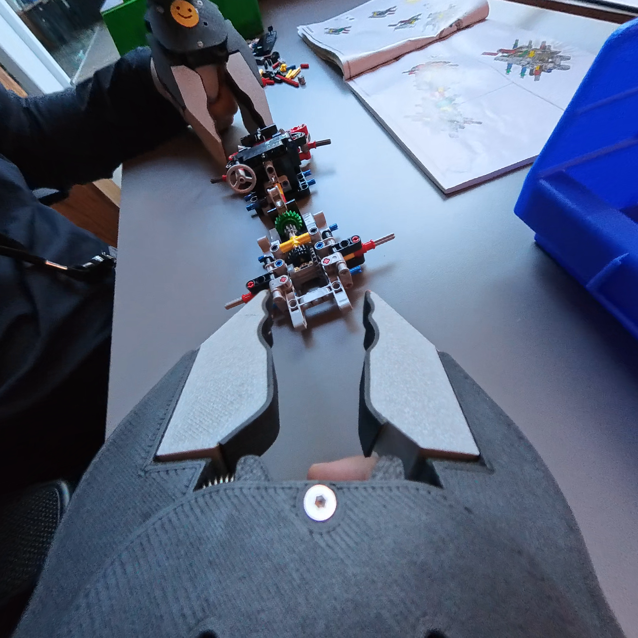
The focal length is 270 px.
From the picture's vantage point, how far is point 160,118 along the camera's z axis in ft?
1.219

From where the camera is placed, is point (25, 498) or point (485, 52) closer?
point (25, 498)

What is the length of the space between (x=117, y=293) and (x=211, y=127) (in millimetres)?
193

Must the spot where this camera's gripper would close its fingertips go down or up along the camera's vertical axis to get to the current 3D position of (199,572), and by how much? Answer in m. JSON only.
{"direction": "down", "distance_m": 0.053}

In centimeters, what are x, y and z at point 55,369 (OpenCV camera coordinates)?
(-24.6, 4.7, 25.0)

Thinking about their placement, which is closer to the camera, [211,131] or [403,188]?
[403,188]

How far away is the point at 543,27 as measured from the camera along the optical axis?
0.306 meters

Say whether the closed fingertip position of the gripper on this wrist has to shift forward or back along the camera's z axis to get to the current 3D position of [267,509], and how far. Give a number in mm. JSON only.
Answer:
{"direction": "back", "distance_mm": 104}

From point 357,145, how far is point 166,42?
0.680 ft

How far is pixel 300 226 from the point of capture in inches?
8.39

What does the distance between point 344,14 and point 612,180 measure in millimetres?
574

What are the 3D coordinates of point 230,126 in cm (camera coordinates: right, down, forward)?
(-12.5, -27.0, 37.6)

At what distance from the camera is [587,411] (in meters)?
0.131

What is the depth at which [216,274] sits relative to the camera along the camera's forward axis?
0.786 feet

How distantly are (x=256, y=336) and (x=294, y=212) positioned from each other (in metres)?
0.145

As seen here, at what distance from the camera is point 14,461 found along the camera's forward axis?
0.772 feet

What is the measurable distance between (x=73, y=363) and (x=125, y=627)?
309mm

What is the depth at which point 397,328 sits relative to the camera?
0.105 metres

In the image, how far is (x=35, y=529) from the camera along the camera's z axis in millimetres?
201

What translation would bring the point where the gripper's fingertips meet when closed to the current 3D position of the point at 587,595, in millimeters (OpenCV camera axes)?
(43, 58, -110)

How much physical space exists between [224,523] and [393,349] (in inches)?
2.68

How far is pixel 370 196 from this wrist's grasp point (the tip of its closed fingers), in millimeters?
138

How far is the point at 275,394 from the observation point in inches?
3.13

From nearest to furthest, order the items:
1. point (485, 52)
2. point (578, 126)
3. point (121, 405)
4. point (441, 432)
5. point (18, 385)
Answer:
point (441, 432)
point (578, 126)
point (121, 405)
point (18, 385)
point (485, 52)

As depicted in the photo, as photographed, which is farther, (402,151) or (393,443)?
(402,151)

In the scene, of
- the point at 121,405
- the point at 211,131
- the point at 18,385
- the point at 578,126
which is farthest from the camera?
the point at 211,131

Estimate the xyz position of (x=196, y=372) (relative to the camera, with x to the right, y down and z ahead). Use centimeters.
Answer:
(-3.8, 1.7, 8.3)
